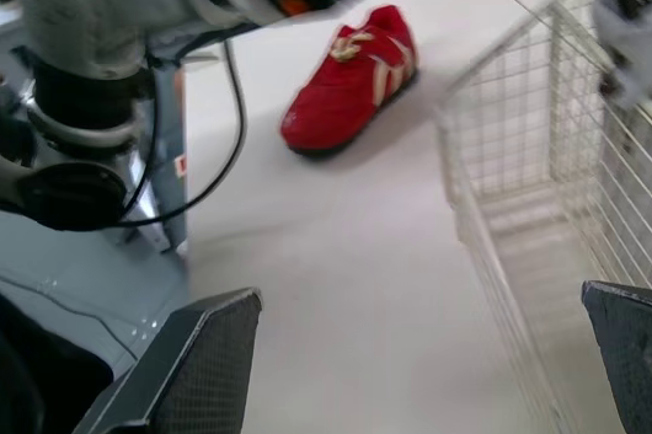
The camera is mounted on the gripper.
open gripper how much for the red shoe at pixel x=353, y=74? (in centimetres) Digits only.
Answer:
7.1
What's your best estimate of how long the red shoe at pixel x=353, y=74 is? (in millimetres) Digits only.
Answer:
155
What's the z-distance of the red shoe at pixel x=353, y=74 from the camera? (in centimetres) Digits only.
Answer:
40.8
